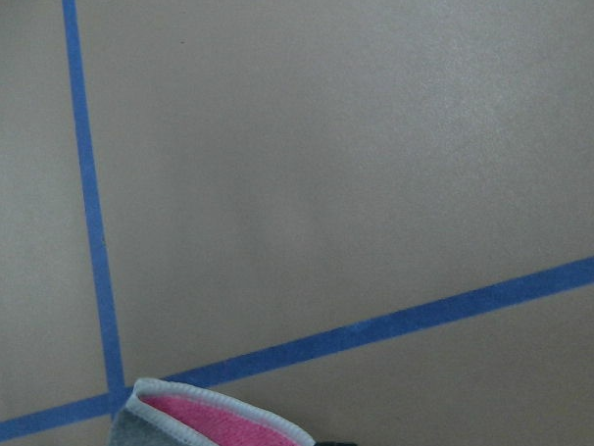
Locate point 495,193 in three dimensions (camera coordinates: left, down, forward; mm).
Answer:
(-87, -13, 197)

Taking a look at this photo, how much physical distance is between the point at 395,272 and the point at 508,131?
0.081 m

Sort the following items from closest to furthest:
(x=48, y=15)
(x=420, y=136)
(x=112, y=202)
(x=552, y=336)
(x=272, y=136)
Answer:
(x=552, y=336) < (x=420, y=136) < (x=272, y=136) < (x=112, y=202) < (x=48, y=15)

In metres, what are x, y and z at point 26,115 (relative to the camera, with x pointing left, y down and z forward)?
(0.175, -0.070, 0.292)

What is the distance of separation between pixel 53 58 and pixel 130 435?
241 millimetres

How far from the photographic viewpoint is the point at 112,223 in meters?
0.253

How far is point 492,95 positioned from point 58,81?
259mm

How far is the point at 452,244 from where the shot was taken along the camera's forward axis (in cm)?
19.8

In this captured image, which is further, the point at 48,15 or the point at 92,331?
the point at 48,15

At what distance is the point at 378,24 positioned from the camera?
23.4 cm

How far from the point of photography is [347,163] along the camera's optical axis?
221 mm

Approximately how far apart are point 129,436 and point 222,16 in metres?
0.227

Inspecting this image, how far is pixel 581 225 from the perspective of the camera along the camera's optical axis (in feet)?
0.606

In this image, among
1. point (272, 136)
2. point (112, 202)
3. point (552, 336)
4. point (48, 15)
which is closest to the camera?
point (552, 336)

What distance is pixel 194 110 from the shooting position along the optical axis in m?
0.255

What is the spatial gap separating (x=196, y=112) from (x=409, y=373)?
0.175 m

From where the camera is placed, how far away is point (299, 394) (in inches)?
7.92

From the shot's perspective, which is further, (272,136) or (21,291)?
(21,291)

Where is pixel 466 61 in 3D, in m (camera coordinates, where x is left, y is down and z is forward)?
(-0.080, -0.077, 0.215)

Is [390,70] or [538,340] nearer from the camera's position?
[538,340]

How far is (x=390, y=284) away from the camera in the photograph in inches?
7.91

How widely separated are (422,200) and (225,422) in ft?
0.427

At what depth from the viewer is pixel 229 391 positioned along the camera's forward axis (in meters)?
0.211
